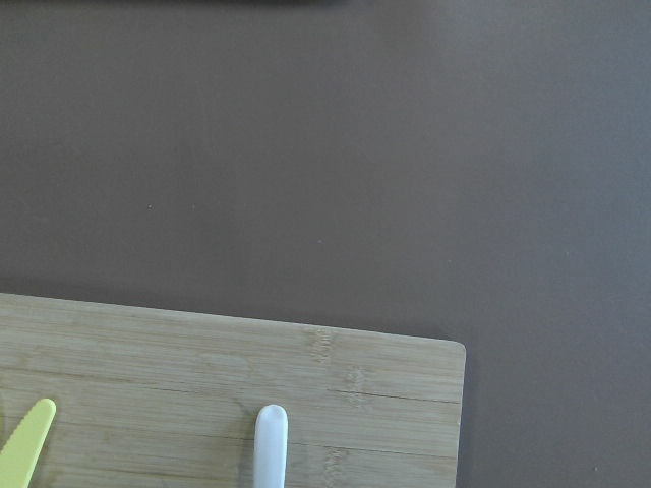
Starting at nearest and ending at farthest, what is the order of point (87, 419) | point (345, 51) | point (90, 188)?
point (87, 419), point (90, 188), point (345, 51)

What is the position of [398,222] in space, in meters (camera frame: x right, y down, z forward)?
(0.045, -0.015, 0.296)

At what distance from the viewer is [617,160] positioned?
1.028 feet

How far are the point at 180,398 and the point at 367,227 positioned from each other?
0.15m

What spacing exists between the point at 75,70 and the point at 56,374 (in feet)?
0.59

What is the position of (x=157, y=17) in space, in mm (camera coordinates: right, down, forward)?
(-105, -143, 294)

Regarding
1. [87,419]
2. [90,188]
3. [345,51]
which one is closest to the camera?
[87,419]

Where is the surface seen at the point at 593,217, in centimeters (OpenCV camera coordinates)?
(17.4, -1.9, 30.8)

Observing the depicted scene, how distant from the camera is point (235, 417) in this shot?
0.858ft

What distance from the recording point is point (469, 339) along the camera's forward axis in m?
0.29

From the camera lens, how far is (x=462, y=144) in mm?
304

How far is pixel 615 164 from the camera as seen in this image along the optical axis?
313 millimetres

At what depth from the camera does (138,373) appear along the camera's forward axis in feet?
0.85

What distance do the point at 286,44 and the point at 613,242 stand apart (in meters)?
0.25

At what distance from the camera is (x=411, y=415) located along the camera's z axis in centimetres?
27.2

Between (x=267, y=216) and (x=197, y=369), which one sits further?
(x=267, y=216)

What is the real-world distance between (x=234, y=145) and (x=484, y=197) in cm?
16.1

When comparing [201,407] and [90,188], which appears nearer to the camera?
[201,407]

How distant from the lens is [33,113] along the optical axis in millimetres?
281

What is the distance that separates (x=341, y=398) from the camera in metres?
0.27

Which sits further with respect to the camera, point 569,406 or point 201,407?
point 569,406
